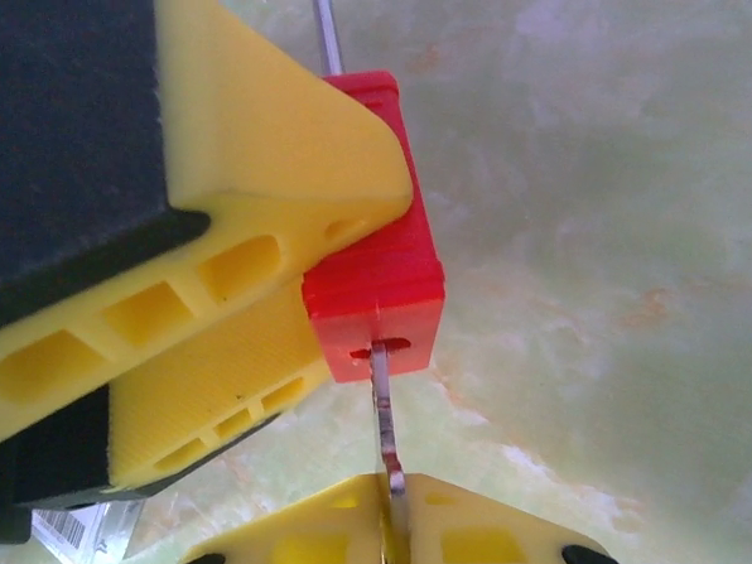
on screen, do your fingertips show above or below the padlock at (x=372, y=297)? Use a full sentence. In the photo, the fingertips are below the padlock at (x=372, y=297).
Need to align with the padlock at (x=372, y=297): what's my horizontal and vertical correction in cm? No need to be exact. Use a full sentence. Getting the TCP in line with the padlock at (x=372, y=297) takes 0 centimeters left and 4 centimeters up.
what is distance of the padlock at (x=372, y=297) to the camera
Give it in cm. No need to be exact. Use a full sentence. The estimated depth of the padlock at (x=372, y=297) from the camera is 7 centimeters.
